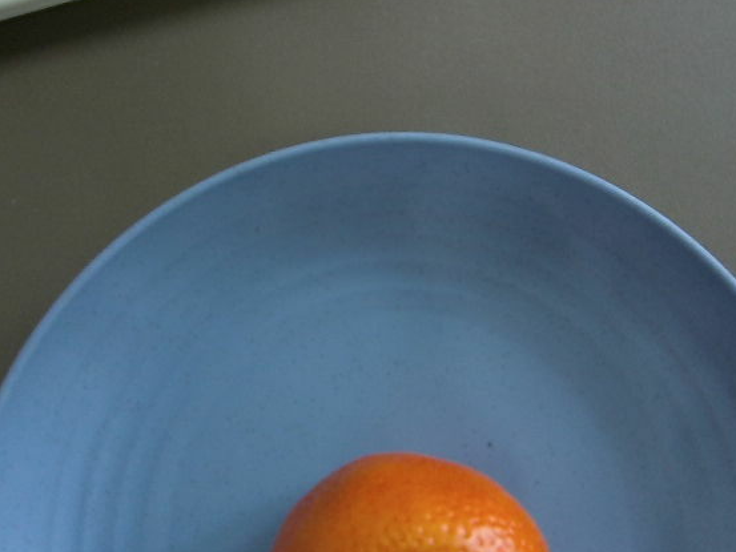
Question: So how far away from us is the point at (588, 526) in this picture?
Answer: About 182 mm from the camera.

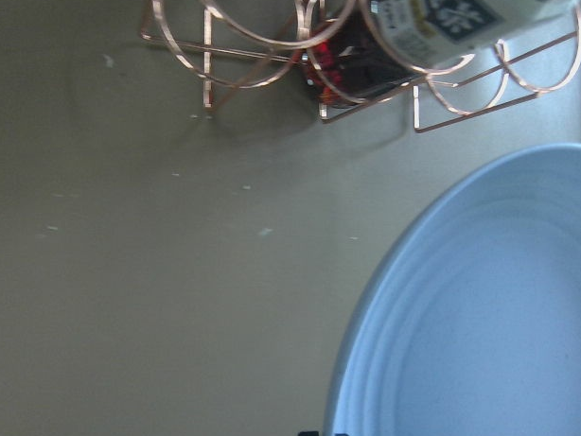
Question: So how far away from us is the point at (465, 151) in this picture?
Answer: About 395 mm from the camera.

